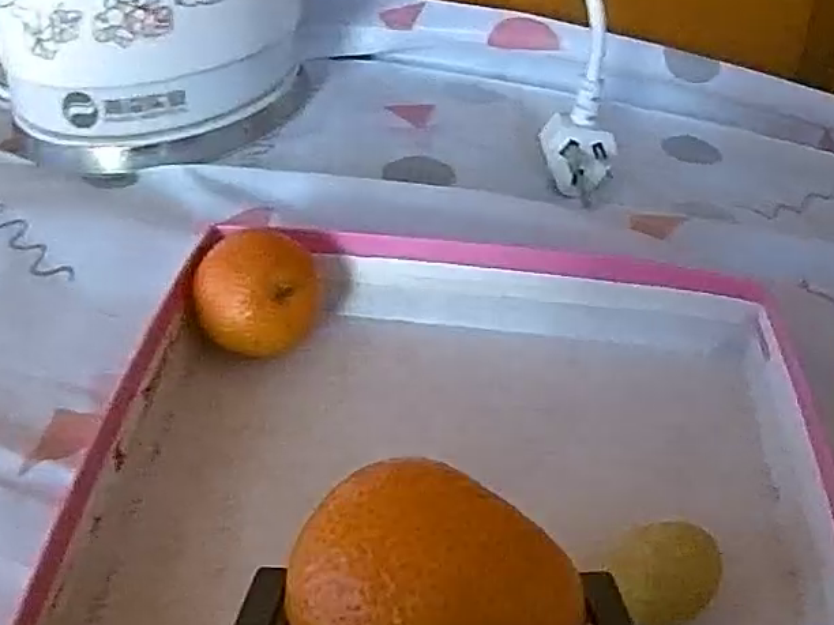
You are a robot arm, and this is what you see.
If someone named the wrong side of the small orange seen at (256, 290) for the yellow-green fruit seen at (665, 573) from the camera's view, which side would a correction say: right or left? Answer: right
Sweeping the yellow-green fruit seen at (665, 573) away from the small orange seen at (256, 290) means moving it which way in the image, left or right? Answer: right
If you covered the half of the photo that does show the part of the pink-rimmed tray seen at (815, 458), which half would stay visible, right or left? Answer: left
